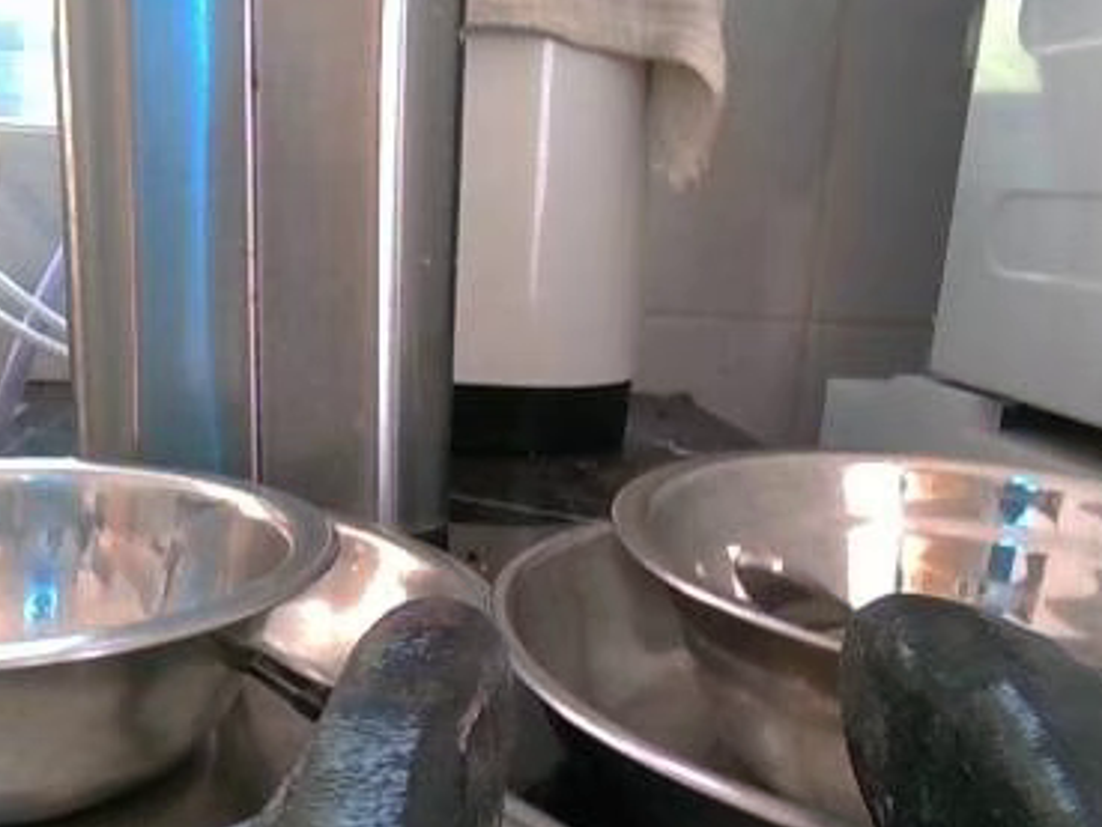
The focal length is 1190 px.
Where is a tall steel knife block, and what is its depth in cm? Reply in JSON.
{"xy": [261, 4], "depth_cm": 30.8}
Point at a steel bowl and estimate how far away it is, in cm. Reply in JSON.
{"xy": [771, 541], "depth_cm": 27.9}
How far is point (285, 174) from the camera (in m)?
0.321
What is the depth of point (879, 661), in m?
0.089
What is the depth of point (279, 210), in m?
0.323
